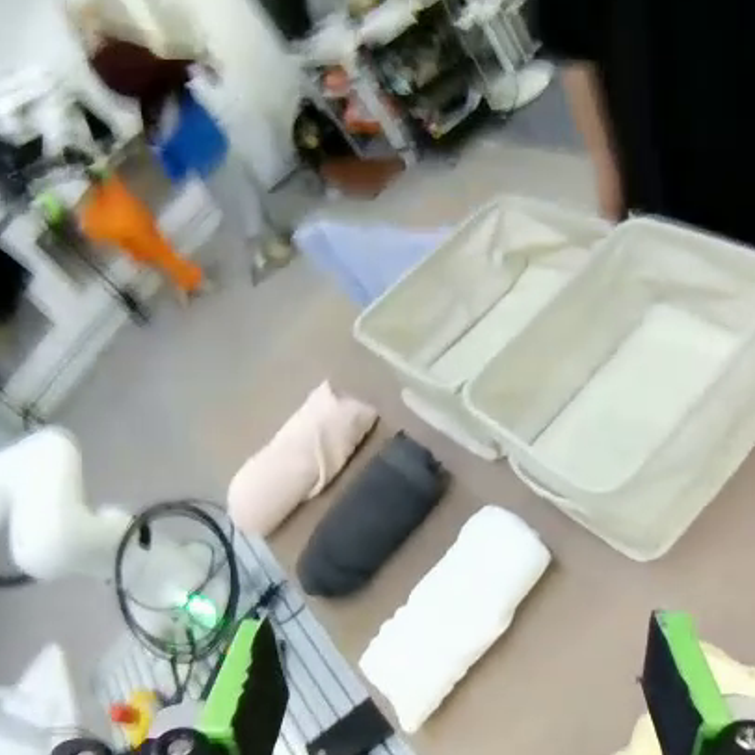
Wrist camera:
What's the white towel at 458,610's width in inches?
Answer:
Roughly 3.5 in.
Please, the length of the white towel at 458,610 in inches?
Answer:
Roughly 8.3 in.
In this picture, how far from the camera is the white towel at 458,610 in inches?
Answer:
Roughly 24.0 in.
